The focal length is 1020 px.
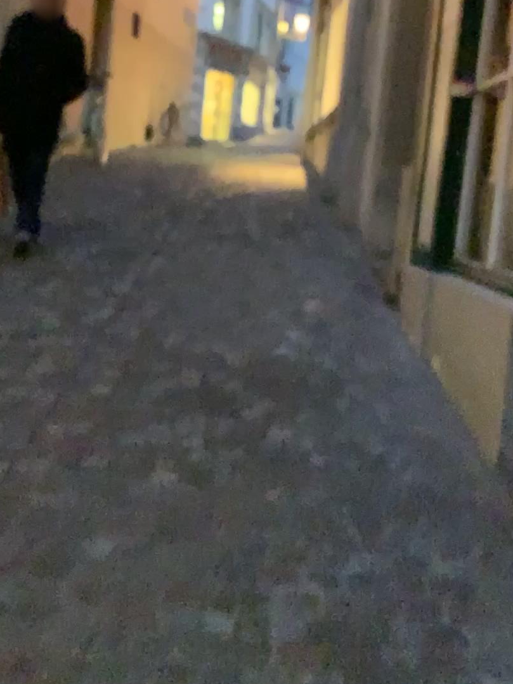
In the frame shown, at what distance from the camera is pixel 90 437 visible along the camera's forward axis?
340cm

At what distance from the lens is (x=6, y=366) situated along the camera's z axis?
4044 mm

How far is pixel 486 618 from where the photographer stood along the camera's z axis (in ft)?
7.96

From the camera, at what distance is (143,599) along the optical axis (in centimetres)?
242

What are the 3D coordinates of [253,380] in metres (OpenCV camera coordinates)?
(-0.01, 0.15, 4.07)

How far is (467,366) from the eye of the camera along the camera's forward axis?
3.80 meters

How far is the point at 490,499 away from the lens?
123 inches

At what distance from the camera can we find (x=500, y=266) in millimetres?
3819

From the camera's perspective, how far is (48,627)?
228 centimetres

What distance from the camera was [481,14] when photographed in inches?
167

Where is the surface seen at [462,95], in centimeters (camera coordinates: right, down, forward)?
(89, -106, 436)

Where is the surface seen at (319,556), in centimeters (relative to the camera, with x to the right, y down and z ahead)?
(16, 55, 269)

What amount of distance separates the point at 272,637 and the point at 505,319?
1.60 m
